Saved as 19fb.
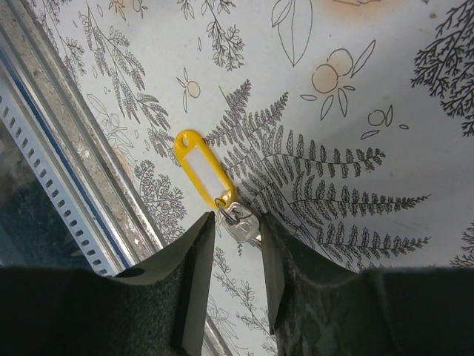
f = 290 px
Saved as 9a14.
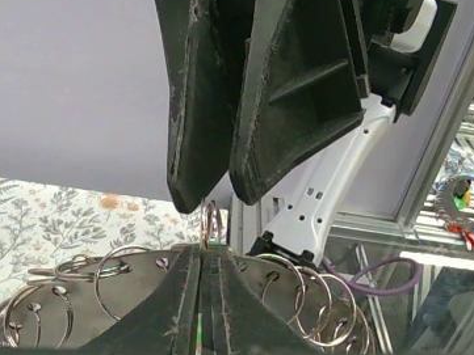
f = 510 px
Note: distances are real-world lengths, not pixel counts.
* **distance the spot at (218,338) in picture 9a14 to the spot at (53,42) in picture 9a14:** 29.6 inches
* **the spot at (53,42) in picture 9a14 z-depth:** 29.3 inches
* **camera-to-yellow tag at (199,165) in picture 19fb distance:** 6.3 inches
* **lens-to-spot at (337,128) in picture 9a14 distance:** 7.8 inches
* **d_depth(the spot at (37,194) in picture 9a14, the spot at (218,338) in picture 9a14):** 27.9 inches
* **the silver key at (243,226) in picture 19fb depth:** 6.3 inches
